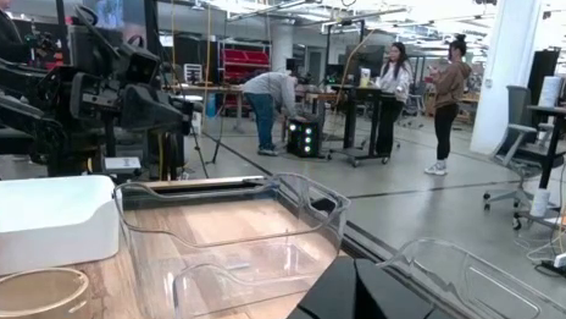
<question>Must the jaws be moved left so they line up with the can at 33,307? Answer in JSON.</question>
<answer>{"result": true}</answer>
